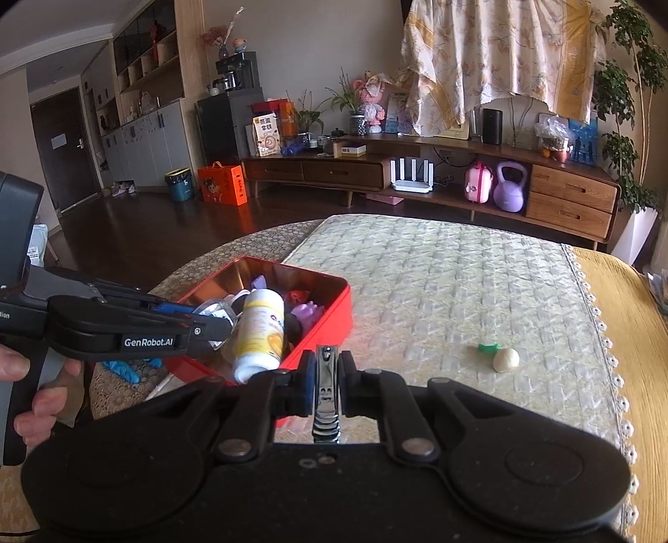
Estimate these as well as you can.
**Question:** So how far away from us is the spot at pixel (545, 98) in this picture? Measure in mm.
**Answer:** 1086 millimeters

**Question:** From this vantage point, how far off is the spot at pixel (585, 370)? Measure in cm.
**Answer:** 27 centimeters

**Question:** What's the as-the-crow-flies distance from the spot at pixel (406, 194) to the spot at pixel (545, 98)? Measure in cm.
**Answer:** 102 centimeters

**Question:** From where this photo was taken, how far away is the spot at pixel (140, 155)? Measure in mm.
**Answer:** 3033 millimeters

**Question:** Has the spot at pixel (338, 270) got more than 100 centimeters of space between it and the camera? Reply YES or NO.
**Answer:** NO

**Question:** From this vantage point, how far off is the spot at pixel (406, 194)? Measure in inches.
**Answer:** 69 inches

